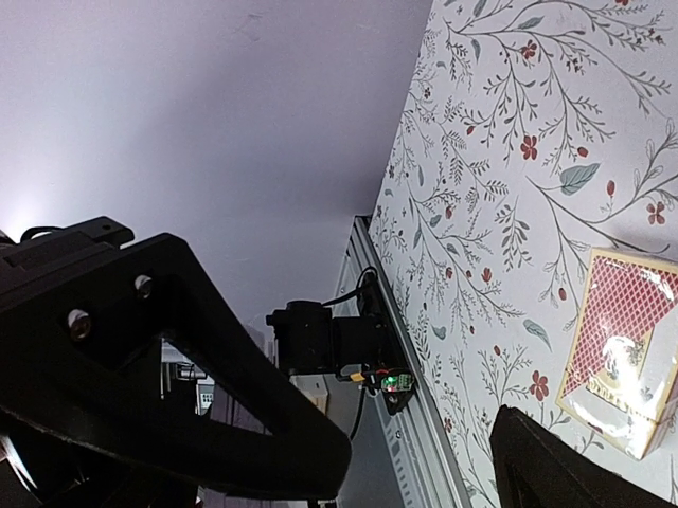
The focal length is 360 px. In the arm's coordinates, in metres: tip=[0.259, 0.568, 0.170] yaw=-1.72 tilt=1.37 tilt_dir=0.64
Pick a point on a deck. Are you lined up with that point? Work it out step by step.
Deck: at (625, 348)
Going straight down, the gripper lands at: (621, 381)
Error right in the image: about 0.004 m
Error up in the image: about 0.016 m
Image right, in the arm's axes = (cos(yaw), sin(yaw)) = (cos(-1.72), sin(-1.72)) = (-0.149, -0.989)
Image up, in the arm's axes = (-sin(yaw), cos(yaw)) = (0.989, -0.149)
Move = error right * image right + error up * image up = 0.004 * (-0.149, -0.989) + 0.016 * (0.989, -0.149) = (0.015, -0.006) m
Target = tip + move = (0.259, 0.568) + (0.015, -0.006) = (0.274, 0.562) m
Distance to move = sqrt(0.015^2 + (-0.006)^2) = 0.016 m
Lined up (within 0.02 m)? 0.016 < 0.02, so yes
